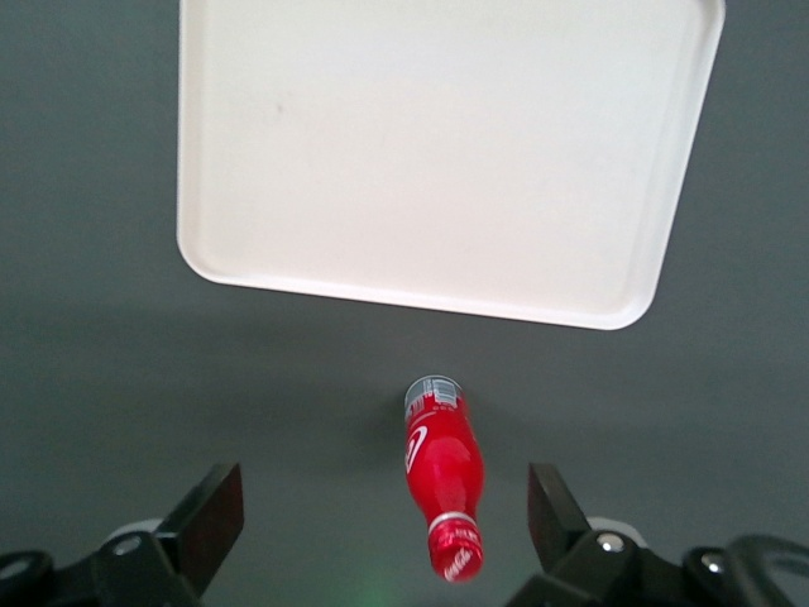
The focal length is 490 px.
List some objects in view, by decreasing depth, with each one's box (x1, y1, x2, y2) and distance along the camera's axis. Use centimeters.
1. white tray: [178, 0, 724, 329]; 37.4 cm
2. red bottle: [406, 376, 484, 582]; 30.7 cm

